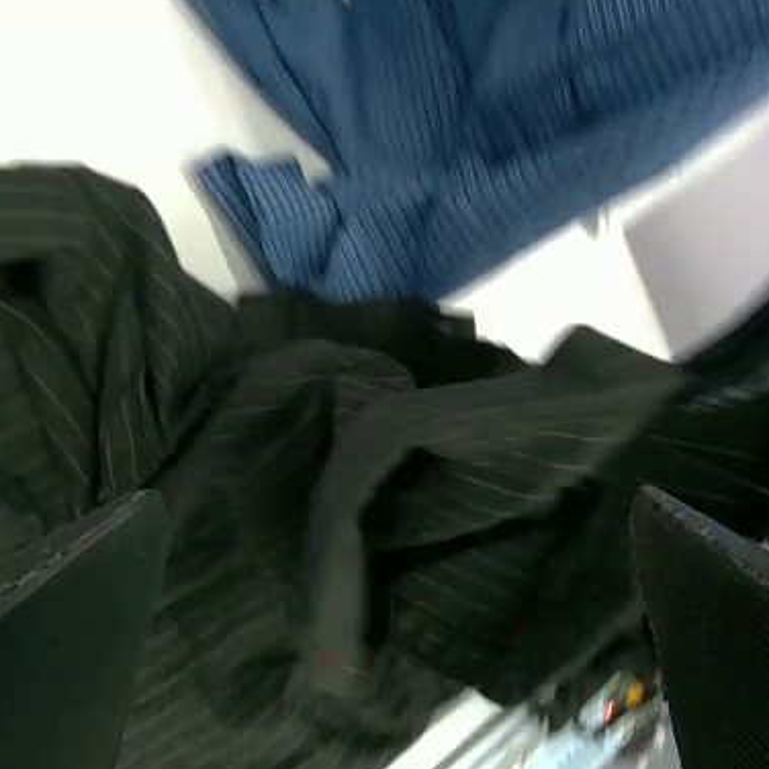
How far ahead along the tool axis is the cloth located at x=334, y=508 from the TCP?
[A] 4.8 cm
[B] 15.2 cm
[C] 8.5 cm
C
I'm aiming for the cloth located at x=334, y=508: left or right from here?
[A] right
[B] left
B
